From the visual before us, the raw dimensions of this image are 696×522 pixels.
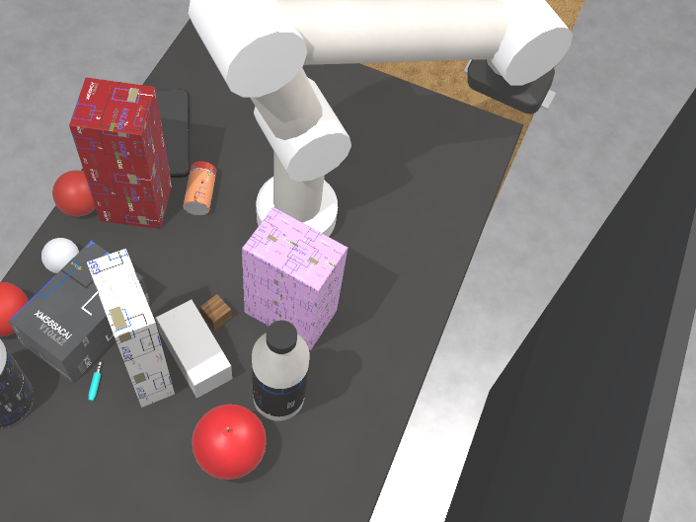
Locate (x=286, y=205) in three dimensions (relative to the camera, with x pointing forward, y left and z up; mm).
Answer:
(1002, 73, 66)

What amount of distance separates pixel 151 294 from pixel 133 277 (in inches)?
8.38

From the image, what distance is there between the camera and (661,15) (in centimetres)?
262.2

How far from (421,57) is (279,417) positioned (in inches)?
16.51

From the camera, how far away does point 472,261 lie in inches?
83.99

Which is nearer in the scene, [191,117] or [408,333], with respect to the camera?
[408,333]

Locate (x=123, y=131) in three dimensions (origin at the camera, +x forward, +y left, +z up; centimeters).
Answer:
(87.8, 23.5, 13.6)

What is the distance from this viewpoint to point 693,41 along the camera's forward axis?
2.578 m

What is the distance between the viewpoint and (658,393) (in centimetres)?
71.0

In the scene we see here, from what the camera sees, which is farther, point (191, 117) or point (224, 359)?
point (191, 117)

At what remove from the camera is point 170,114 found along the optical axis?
3.688 feet

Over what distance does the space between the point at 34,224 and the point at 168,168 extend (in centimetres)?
117.2

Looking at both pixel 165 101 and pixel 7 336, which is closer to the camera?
pixel 7 336

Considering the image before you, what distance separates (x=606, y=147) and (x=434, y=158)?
1.366 m

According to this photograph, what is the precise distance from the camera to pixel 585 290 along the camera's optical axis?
1.222 metres

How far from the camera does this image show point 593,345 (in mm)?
1016

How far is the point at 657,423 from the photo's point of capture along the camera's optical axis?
0.696 m

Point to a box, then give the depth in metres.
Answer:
[68,318], 0.911 metres
